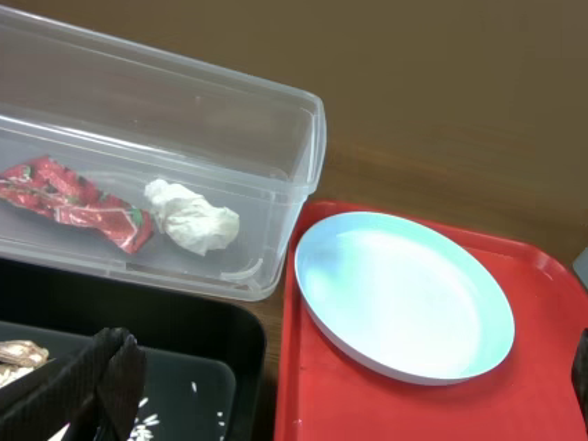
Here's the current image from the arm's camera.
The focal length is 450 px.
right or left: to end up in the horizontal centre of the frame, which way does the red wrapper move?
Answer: Right.
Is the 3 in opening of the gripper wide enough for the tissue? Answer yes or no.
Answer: Yes.
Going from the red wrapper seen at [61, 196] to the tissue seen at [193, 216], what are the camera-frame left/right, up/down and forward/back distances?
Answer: Right: 3.3 in / down: 0.5 in / forward: 0.2 in.
